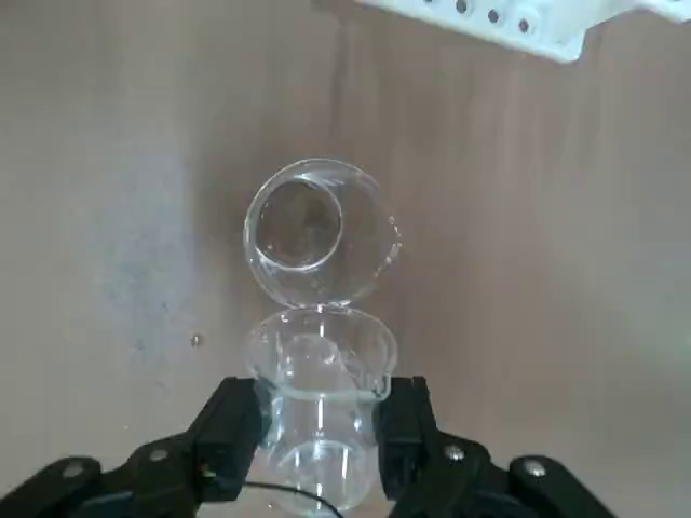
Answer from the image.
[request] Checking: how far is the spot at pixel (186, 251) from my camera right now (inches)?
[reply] 11.3
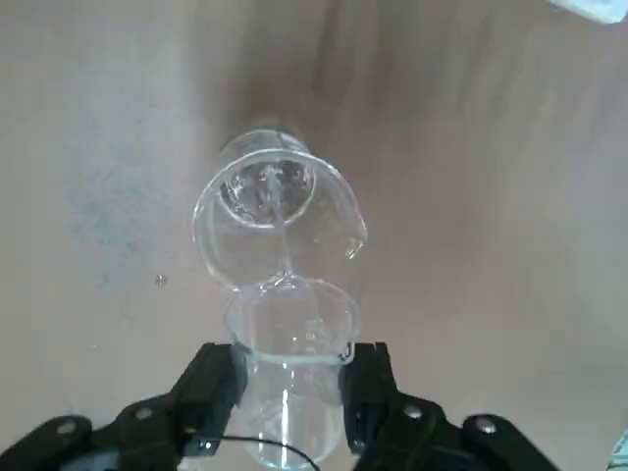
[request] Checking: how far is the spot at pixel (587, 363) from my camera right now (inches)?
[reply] 16.2
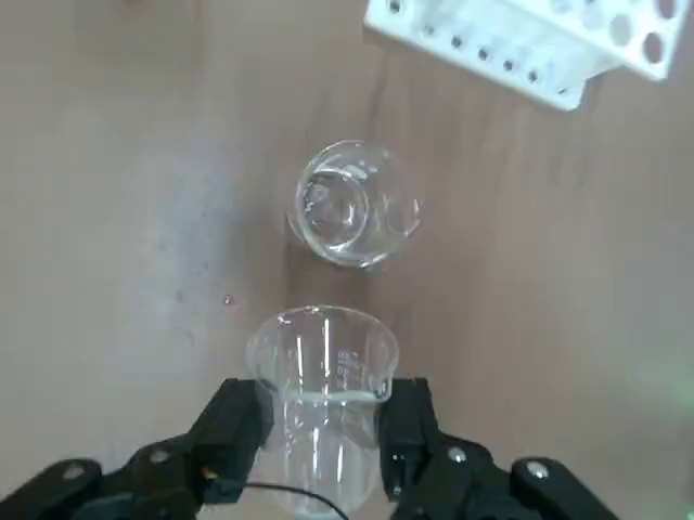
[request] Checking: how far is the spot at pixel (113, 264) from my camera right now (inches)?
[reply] 12.5
